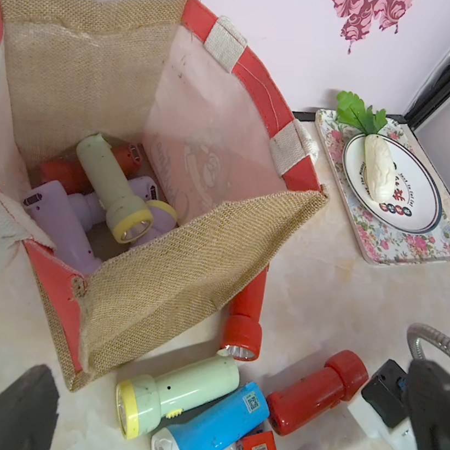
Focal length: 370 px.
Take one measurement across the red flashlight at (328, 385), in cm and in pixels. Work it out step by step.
True size ≈ 12.6 cm
Endpoints: (270, 421), (363, 364)
Size in pixels = √((363 - 270)² + (421 - 364)²) = 109 px
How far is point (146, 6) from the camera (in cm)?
33.4
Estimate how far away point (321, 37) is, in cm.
62.9
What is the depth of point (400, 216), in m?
0.631
